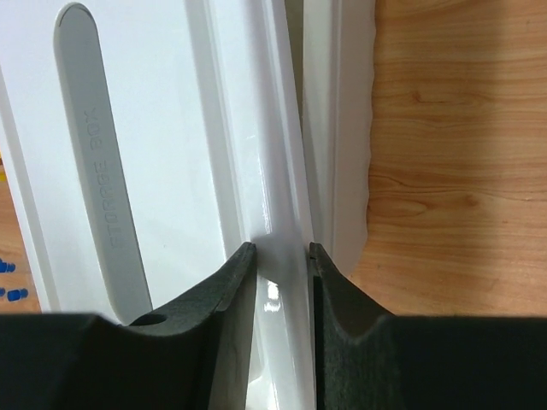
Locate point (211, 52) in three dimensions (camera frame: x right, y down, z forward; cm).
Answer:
(-2.5, -6.2, 15.1)

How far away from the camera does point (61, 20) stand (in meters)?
0.189

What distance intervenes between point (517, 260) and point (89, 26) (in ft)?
0.949

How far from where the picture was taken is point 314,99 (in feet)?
0.486

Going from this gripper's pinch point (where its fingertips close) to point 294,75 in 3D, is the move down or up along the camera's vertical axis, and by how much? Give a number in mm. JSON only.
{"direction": "up", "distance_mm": 72}

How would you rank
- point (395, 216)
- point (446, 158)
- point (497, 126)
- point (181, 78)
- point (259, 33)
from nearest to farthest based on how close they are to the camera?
point (259, 33)
point (181, 78)
point (497, 126)
point (446, 158)
point (395, 216)

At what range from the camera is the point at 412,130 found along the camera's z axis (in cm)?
26.1

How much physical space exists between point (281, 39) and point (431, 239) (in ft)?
0.633

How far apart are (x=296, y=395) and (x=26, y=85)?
8.59 inches

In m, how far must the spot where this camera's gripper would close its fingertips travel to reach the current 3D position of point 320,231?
0.019

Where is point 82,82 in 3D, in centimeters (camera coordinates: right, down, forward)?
(-9.7, -6.2, 19.2)

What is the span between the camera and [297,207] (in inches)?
5.73

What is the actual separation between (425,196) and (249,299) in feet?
0.627

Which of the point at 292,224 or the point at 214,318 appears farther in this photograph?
the point at 292,224

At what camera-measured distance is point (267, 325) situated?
0.157 m

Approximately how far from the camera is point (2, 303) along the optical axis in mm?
651

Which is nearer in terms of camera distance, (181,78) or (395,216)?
(181,78)

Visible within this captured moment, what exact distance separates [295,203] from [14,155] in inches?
7.37

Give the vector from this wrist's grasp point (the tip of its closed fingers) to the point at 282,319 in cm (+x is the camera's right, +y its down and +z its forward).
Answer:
(0.0, 2.9, 0.4)

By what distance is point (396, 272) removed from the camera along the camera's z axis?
28.5cm

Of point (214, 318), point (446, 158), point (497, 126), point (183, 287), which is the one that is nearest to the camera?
point (214, 318)

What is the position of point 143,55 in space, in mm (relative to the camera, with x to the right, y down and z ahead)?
(-58, -67, 167)

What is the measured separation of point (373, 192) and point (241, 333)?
20.5 cm

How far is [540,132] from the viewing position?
22.0cm

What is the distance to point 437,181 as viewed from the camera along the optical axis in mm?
258

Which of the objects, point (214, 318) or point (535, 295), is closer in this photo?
point (214, 318)

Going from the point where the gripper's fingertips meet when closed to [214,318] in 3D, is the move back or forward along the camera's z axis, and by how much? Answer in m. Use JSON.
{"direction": "back", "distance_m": 0.073}
